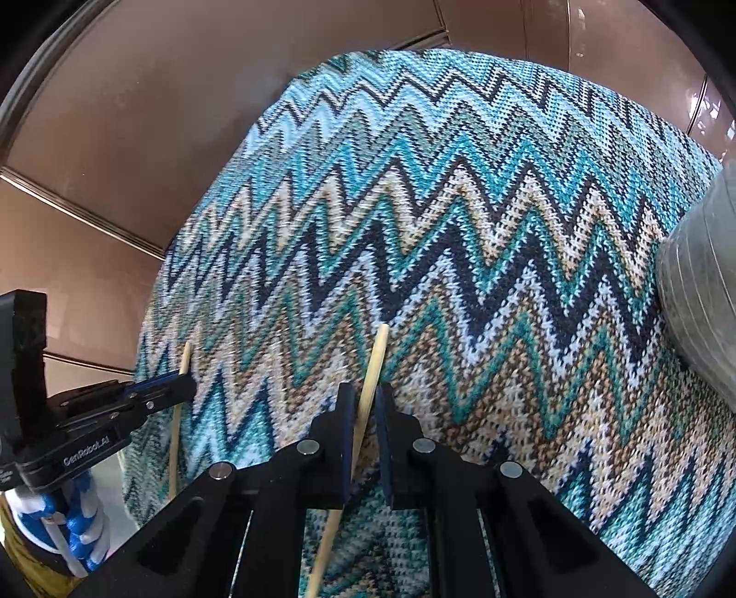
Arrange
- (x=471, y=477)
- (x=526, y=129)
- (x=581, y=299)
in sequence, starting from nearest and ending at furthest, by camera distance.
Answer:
(x=471, y=477) < (x=581, y=299) < (x=526, y=129)

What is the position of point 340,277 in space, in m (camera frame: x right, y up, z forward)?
(-0.013, 0.023, 0.151)

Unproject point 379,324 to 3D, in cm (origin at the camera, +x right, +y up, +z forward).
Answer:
(0.8, -0.2, 13.6)

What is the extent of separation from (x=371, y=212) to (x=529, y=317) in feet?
0.336

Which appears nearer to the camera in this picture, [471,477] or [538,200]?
[471,477]

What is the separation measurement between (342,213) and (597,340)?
0.155 meters

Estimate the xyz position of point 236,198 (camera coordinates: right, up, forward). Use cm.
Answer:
(-10.8, 10.2, 20.5)

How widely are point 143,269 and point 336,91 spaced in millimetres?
335

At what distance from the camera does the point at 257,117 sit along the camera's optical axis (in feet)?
0.868

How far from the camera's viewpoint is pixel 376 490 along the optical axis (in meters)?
0.116

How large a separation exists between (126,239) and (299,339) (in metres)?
0.313

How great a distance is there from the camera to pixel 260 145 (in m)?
0.219

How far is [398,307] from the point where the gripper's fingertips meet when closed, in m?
0.046

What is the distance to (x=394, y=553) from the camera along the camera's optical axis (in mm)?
103

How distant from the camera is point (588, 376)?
0.309 ft

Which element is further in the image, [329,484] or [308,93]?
[308,93]

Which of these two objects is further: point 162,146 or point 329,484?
point 162,146

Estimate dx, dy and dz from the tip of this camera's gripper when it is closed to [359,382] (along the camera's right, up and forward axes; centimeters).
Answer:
(-0.3, 0.7, 0.3)

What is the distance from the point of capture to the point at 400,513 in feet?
0.359

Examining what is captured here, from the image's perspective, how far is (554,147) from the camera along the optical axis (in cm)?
12.3

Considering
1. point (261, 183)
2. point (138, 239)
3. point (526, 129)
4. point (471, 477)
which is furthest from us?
point (138, 239)

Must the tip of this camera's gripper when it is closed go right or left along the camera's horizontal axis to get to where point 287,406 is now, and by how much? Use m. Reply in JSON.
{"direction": "left", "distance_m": 0.042}

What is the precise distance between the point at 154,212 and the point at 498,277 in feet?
1.236

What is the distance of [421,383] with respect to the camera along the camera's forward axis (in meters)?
0.123

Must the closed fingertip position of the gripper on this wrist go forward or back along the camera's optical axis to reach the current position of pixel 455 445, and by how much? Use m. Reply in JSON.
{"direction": "back", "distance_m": 0.019}

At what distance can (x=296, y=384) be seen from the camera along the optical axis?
145 millimetres

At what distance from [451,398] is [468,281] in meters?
0.054
